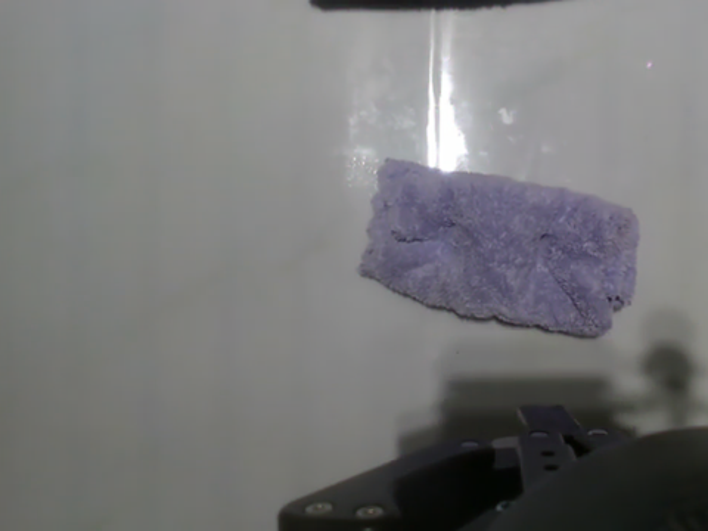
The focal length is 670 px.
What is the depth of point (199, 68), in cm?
40.2
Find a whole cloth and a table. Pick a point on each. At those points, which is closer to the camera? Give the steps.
Whole cloth: at (502, 247), depth ≈ 35.5 cm
Table: at (127, 221), depth ≈ 40.5 cm
Depths: 35.5 < 40.5
Closer to the camera: whole cloth
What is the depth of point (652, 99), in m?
0.395
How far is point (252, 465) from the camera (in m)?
0.404
